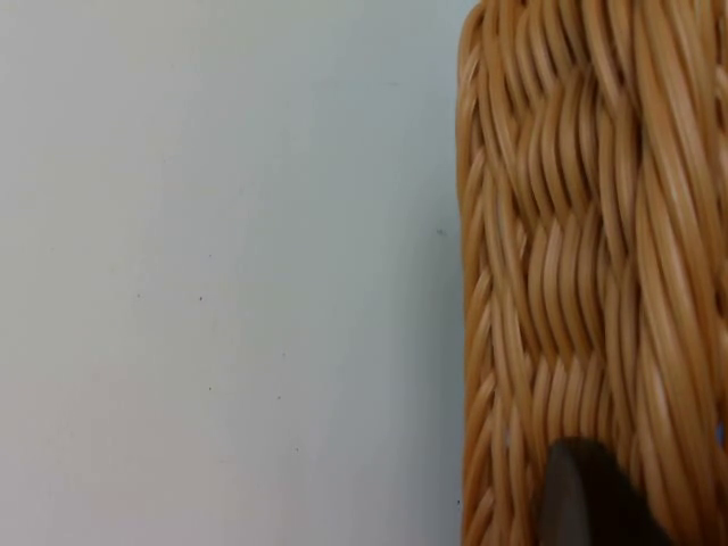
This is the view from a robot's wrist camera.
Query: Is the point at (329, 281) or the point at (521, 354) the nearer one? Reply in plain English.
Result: Going with the point at (521, 354).
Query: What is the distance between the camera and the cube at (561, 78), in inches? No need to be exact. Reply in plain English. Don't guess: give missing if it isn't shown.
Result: missing
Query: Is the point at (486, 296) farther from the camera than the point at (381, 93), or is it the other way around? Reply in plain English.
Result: The more distant is the point at (381, 93).
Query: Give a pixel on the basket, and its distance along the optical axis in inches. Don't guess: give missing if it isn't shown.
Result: (581, 228), 5 in
